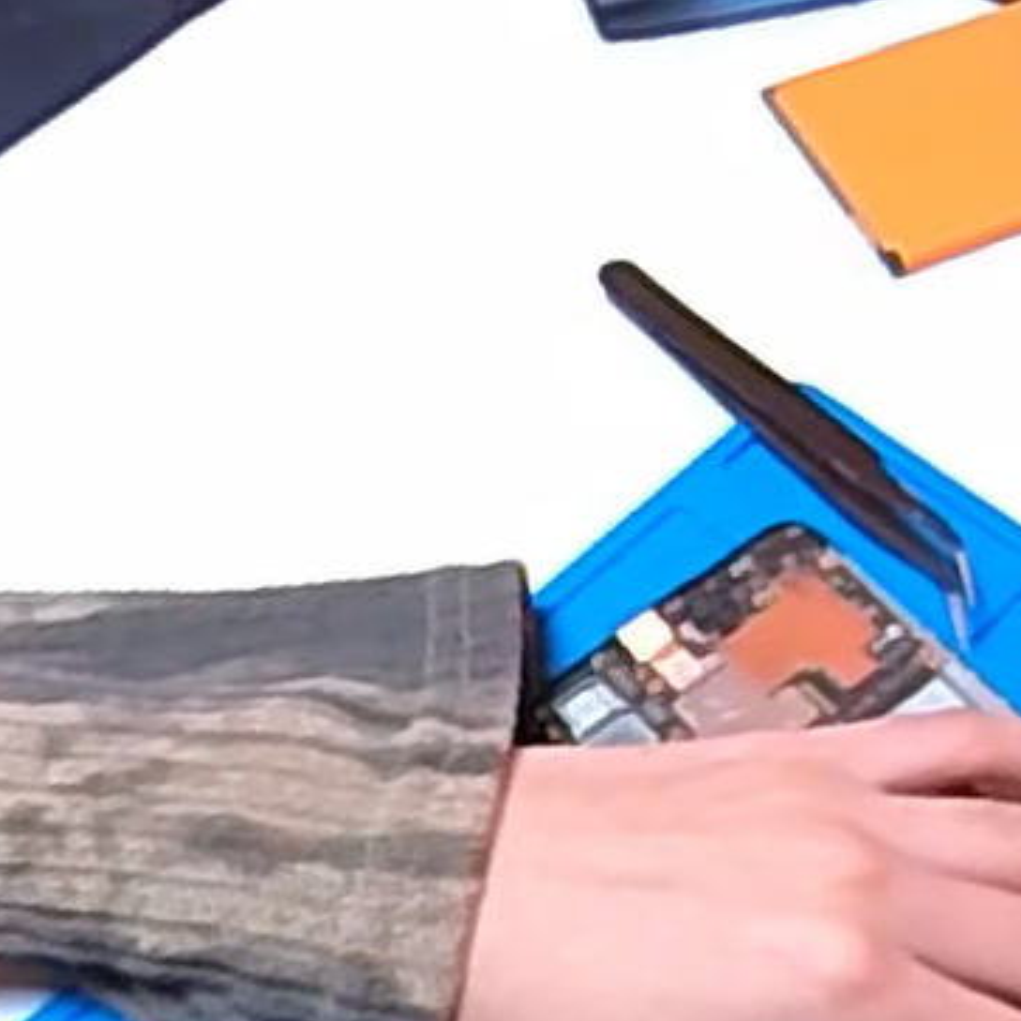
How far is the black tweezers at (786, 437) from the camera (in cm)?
42.1
